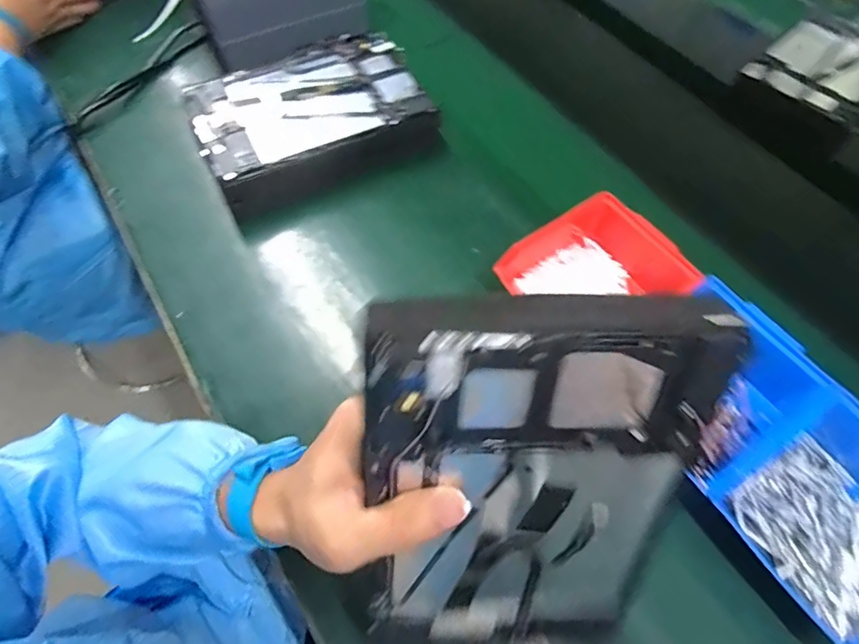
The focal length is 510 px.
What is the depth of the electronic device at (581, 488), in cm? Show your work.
Opposite edges: (362, 353), (749, 353)
Physical size: about 18.3 cm
Size in the image = 749 - 362 = 387 px
Depth = focal length * physical size / size in the image = 510 * 18.3 / 387 = 24.1 cm
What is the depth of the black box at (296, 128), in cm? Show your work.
Opposite edges: (203, 159), (414, 76)
Physical size: about 25.7 cm
Size in the image = sqrt((414 - 203)^2 + (159 - 76)^2) = 227 px
Depth = focal length * physical size / size in the image = 510 * 25.7 / 227 = 57.7 cm
